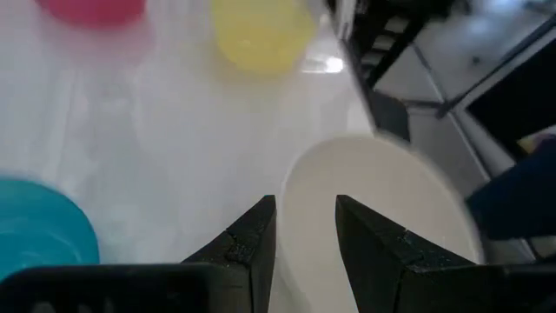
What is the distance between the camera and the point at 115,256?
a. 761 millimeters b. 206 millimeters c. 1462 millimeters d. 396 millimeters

b

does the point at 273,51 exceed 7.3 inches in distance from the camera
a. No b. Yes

b

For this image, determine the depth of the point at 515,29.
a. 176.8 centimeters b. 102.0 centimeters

a

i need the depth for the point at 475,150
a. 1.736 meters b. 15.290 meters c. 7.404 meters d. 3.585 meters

a

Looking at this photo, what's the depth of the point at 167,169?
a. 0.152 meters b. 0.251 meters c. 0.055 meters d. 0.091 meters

b

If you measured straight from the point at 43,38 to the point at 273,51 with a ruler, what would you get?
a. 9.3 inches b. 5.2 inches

a

